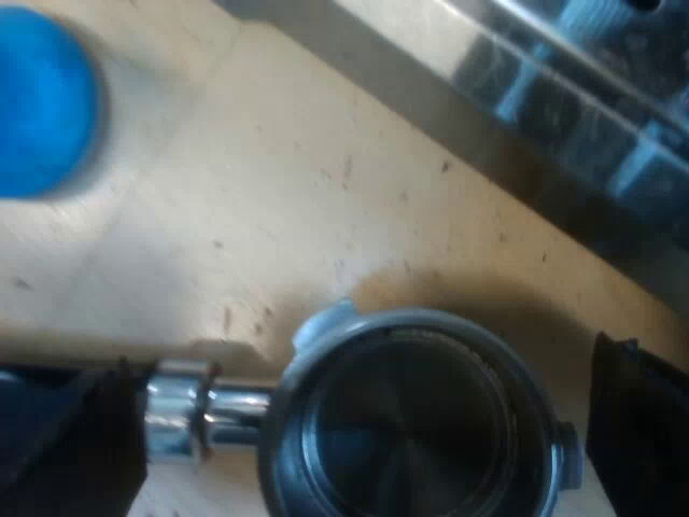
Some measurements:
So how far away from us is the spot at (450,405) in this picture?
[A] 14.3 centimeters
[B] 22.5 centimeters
A
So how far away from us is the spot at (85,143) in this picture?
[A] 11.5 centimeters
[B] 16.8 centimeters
B
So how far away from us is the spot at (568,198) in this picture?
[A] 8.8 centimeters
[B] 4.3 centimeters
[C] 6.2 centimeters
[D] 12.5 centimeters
D
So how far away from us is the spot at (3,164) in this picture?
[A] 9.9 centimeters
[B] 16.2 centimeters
B
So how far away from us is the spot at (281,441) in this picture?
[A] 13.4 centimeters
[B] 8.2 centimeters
A
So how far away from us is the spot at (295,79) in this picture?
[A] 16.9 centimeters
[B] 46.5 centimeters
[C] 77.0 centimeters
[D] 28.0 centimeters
A
